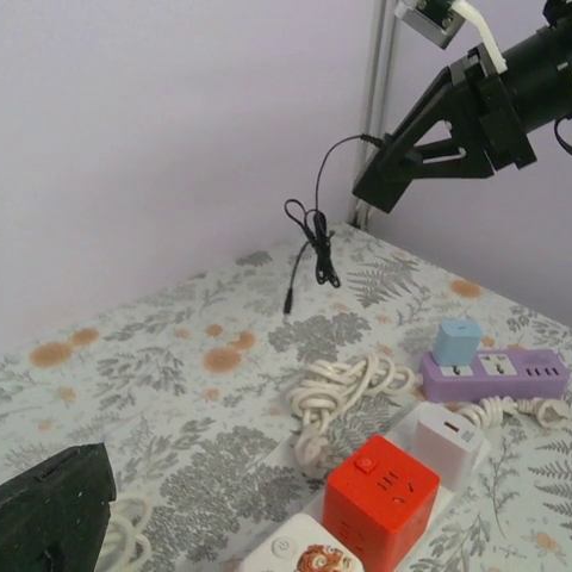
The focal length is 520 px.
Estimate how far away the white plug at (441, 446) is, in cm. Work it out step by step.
Real span ≈ 5.2 cm
Opposite edges: (415, 434), (476, 463)
Span in the image = √((476 - 415)² + (463 - 434)²) = 68 px
Depth = focal length · real span / span in the image = 520 · 5.2 / 68 = 39.8 cm
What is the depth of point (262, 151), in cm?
69.9
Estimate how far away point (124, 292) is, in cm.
62.7
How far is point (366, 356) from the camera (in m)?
0.541
